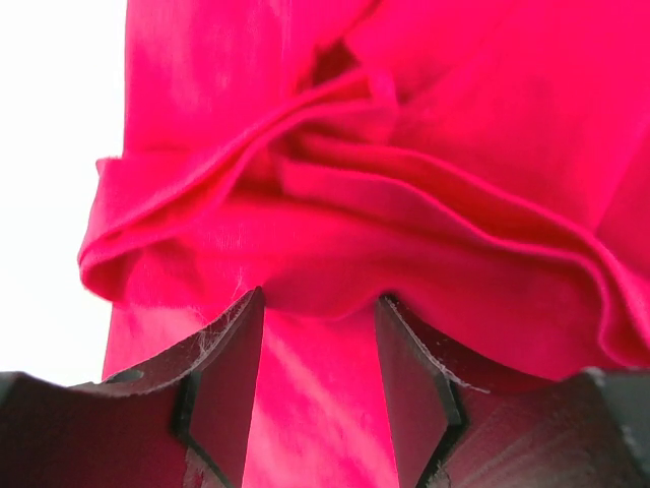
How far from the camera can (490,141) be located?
12.5 cm

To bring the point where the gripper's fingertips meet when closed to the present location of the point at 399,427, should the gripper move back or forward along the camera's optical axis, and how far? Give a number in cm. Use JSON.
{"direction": "back", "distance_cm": 4.6}

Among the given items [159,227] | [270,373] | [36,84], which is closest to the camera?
[159,227]

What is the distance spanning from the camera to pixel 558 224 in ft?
0.388

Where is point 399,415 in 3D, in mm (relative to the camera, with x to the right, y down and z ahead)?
(20, 44, 103)

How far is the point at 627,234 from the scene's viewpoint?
4.56 inches

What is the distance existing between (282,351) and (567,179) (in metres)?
0.119

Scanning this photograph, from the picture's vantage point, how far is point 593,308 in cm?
12.2

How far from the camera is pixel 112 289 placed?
0.530 ft

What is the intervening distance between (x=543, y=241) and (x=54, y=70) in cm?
23.1

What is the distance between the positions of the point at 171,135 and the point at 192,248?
0.152 ft

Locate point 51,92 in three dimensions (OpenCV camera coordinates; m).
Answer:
(-0.138, -0.078, 0.199)

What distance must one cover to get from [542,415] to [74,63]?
0.231 metres

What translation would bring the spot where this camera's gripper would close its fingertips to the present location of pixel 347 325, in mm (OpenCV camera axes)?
(11, 11, 5)

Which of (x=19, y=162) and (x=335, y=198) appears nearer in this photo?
(x=335, y=198)

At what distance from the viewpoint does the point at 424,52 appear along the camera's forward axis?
0.126 m

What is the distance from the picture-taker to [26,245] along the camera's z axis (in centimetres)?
23.8

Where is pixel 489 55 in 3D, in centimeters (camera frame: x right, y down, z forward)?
(5.1, -5.8, 12.0)

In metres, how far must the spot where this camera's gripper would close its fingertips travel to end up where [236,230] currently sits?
0.040

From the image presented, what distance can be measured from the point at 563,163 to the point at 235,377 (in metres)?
0.113

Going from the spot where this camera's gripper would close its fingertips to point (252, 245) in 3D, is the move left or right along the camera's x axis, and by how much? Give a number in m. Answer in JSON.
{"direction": "left", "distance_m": 0.025}

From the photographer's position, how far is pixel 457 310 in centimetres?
13.6

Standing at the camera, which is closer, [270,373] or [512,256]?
[512,256]

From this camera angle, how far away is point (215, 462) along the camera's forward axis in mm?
83

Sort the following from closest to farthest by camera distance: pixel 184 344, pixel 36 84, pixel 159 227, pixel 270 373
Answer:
pixel 184 344, pixel 159 227, pixel 270 373, pixel 36 84

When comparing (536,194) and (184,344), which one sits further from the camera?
(536,194)

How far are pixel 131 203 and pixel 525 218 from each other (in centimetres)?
13.7
